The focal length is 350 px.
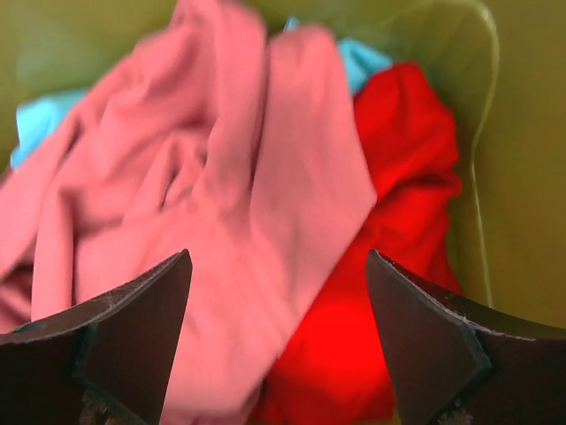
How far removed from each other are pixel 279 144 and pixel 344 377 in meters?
0.132

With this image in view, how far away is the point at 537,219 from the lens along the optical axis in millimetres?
164

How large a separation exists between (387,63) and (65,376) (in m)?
0.215

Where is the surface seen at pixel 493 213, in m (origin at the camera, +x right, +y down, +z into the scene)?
(0.121, 0.000, 0.195)

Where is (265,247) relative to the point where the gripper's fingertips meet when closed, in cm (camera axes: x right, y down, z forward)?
(-0.7, -0.2, 4.1)

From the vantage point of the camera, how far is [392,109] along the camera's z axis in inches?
7.49

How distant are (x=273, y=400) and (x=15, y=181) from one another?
209 mm

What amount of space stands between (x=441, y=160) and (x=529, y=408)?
15.7cm

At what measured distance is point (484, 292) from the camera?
0.213 meters

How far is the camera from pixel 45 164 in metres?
0.199

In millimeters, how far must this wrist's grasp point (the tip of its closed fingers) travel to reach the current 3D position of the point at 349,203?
59

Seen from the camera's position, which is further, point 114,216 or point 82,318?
point 114,216

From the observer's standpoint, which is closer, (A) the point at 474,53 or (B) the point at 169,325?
(B) the point at 169,325

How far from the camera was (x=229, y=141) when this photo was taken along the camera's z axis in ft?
0.553

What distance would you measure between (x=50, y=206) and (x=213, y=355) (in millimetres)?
125

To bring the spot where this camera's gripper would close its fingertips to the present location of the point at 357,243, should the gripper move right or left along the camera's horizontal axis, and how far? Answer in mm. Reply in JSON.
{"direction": "right", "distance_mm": 45}

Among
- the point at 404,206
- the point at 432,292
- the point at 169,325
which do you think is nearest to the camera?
the point at 432,292

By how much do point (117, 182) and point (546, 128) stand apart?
0.715 ft

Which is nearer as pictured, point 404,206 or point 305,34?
point 305,34

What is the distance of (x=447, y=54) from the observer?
18.0 cm

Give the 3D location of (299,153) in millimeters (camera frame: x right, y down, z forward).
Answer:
(9, -30, 176)

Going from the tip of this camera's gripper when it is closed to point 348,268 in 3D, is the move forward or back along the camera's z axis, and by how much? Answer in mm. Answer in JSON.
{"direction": "forward", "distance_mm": 49}

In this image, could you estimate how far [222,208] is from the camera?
7.33 inches

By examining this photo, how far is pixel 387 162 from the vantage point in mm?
187

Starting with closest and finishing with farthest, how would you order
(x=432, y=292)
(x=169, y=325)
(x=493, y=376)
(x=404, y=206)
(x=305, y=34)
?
(x=493, y=376) < (x=432, y=292) < (x=169, y=325) < (x=305, y=34) < (x=404, y=206)

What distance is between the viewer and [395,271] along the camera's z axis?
0.388 ft

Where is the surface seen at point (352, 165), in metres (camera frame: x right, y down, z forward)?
(0.037, -0.025, 0.180)
